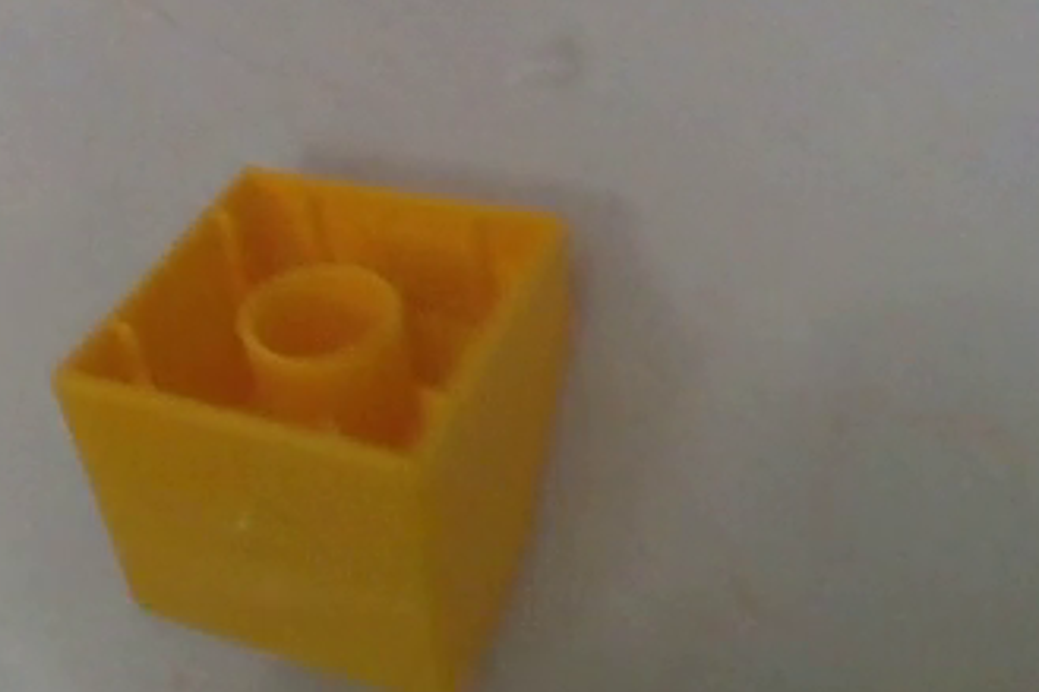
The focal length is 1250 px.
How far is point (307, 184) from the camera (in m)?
0.111
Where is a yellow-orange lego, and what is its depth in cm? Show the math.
Position in the image: (314, 406)
Endpoints: (58, 373), (541, 470)
Size in the image = √((541 − 58)² + (470 − 373)²) = 493 px
Actual size ≈ 4.1 cm
Distance from the camera = focal length × actual size ÷ size in the image = 1250 × 4.1 ÷ 493 = 10.4 cm
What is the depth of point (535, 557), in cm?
11.1
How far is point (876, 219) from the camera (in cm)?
10.1
